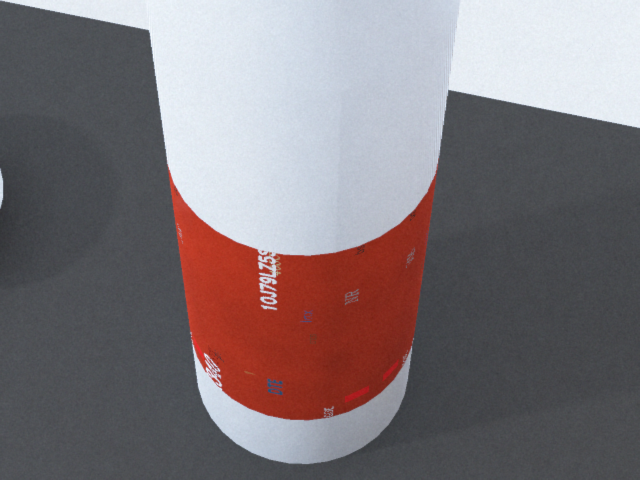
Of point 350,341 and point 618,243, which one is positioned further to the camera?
point 618,243

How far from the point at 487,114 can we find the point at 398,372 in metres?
0.17

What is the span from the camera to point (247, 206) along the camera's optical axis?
40.5 cm

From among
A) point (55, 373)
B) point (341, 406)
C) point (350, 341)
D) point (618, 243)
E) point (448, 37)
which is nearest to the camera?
point (448, 37)

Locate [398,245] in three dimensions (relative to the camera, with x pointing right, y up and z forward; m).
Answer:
(0.025, -0.002, 0.439)

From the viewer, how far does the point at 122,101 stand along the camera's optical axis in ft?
2.13

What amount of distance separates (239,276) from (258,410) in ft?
0.31

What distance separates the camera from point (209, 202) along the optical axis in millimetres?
415

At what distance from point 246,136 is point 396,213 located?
0.216 ft

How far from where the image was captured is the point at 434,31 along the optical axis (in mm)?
365

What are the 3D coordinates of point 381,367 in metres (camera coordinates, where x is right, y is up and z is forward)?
(0.023, -0.047, 0.506)

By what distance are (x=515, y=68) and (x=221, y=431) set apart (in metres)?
1.19

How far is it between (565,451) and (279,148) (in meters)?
0.24

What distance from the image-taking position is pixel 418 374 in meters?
0.57

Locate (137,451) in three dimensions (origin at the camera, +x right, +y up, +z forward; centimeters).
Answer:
(-7.3, -8.5, 55.3)

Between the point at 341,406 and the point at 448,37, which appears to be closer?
the point at 448,37

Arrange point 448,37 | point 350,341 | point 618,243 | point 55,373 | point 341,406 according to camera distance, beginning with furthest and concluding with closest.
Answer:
point 618,243 → point 55,373 → point 341,406 → point 350,341 → point 448,37

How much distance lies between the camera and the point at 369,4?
0.35 meters

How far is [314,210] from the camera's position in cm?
40.1

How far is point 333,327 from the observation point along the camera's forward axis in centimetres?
46.1

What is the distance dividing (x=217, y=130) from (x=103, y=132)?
271mm

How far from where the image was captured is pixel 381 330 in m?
0.48

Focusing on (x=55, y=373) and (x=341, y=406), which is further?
(x=55, y=373)
